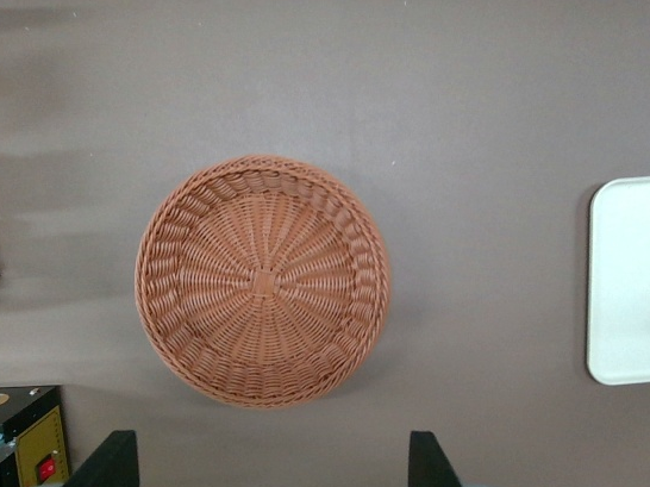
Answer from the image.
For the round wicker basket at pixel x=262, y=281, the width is 288 millimetres.
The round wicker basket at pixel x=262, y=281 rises 57 millimetres from the table.
